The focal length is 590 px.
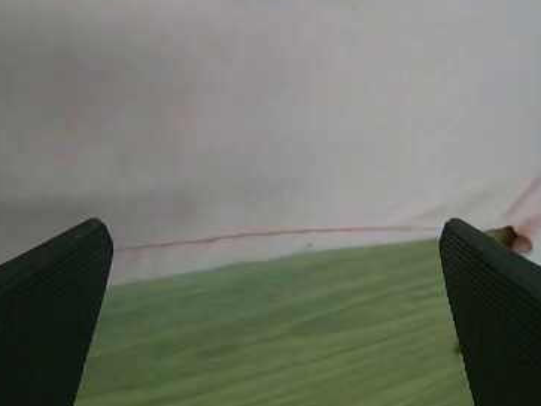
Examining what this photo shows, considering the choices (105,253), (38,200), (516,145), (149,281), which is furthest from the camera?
(516,145)

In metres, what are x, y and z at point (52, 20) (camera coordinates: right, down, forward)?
(-0.064, -0.054, 0.170)

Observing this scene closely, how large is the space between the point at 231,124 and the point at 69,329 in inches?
4.12

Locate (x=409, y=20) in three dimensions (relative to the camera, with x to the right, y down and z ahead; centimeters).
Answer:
(6.0, -7.9, 24.5)

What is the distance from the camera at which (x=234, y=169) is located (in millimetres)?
217

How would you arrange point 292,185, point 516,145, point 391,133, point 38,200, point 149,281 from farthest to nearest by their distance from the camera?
point 516,145, point 391,133, point 292,185, point 149,281, point 38,200

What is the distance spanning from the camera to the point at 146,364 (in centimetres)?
22.0

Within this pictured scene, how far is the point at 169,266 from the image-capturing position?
21.3 cm

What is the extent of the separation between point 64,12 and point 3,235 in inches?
2.72

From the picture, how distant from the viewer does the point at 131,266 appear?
206mm

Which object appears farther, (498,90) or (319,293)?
(498,90)

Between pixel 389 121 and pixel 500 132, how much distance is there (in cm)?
8.1

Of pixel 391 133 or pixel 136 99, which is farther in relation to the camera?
pixel 391 133

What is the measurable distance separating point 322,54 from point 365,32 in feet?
0.078

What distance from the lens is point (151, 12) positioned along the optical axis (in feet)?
0.606

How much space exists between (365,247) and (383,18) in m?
0.101

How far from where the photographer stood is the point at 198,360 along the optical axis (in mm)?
233

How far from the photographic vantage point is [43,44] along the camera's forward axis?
6.71 inches

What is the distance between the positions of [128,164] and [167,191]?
1.7cm

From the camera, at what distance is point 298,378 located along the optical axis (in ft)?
0.871

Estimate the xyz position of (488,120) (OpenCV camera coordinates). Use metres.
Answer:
(0.111, -0.042, 0.291)

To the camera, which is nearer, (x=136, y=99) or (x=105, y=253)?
(x=105, y=253)

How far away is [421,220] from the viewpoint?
0.282 meters
